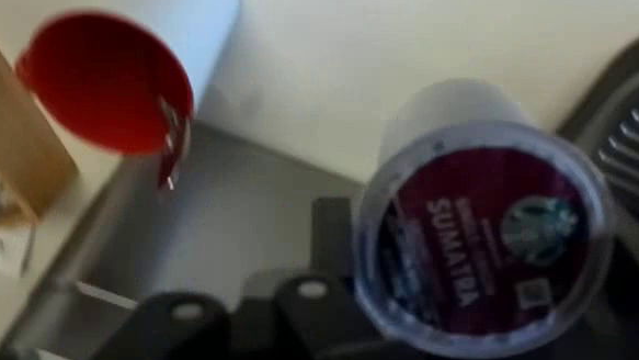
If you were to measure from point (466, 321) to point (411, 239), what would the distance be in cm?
1.9

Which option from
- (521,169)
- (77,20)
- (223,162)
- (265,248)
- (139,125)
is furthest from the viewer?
(223,162)

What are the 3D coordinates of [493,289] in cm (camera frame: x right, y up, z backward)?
(3.3, -2.1, -15.5)

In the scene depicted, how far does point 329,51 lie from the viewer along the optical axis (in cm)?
50.5

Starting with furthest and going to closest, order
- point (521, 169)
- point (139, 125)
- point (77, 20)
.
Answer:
point (139, 125)
point (77, 20)
point (521, 169)

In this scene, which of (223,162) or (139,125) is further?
(223,162)

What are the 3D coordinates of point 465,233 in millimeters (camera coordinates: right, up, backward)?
(28, -10, -153)

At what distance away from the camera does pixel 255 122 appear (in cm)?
55.1

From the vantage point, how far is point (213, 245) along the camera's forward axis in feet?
1.587

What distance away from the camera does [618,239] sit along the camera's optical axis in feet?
0.483

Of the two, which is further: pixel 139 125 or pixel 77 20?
pixel 139 125

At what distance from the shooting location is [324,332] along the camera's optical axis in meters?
0.113

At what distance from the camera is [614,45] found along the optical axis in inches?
18.18

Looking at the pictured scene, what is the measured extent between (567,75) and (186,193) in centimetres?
24.5

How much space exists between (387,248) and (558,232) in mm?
32

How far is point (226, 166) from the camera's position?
53.9cm

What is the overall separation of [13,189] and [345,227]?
1.480ft

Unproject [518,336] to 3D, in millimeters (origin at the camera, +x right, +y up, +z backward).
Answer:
(38, -30, -155)

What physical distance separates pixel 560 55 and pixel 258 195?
0.207 m

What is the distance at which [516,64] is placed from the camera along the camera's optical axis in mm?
483

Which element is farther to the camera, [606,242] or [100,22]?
[100,22]

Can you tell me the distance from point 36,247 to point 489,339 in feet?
1.862

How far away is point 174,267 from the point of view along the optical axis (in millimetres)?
465
